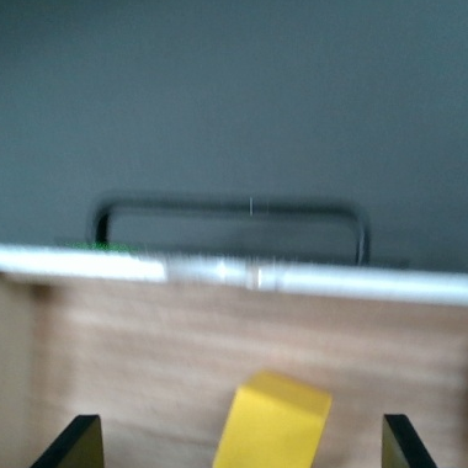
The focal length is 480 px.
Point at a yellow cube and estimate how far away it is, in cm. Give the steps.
Position in the image: (276, 421)
Edges: (226, 420), (315, 450)
Size in pixels = √((315 - 226)² + (450 - 420)²) = 94 px
Physical size ≈ 4.6 cm
Depth = focal length · physical size / size in pixels = 480 · 4.6 / 94 = 23.5 cm
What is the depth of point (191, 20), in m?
0.396
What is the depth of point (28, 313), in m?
0.320
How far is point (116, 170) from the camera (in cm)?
42.1
